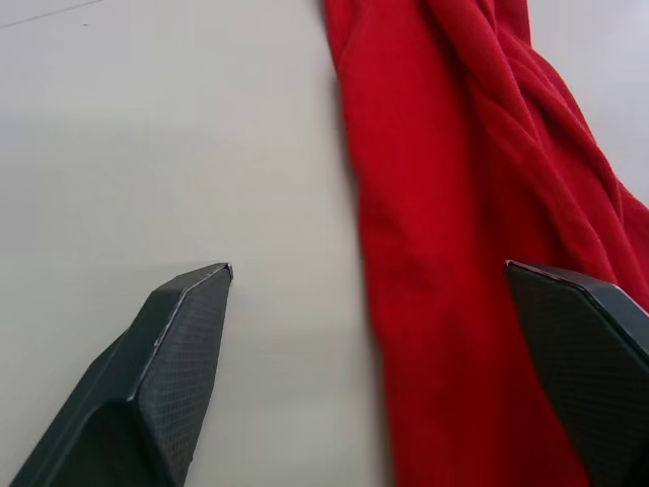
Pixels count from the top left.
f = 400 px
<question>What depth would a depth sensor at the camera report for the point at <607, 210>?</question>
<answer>Approx. 11.7 cm.</answer>
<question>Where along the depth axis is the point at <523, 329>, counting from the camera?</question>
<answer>Approx. 8.7 cm.</answer>
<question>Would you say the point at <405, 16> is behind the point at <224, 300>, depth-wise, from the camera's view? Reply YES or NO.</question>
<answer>YES.</answer>
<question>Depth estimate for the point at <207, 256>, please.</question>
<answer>Approx. 10.6 cm.</answer>
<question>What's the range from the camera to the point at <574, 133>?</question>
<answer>Approx. 12.9 cm.</answer>
